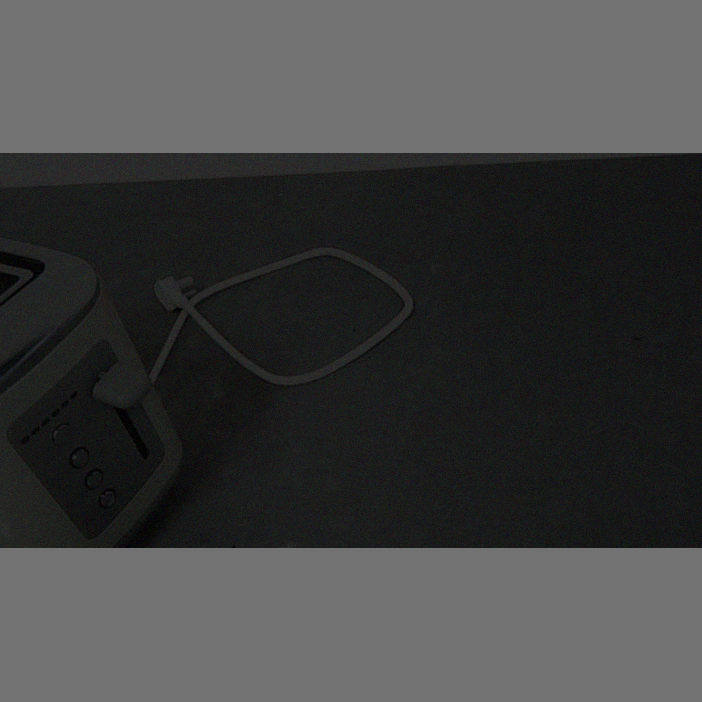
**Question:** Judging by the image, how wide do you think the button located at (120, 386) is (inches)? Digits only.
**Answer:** 1.2

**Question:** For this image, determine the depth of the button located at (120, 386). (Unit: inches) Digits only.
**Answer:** 14.7

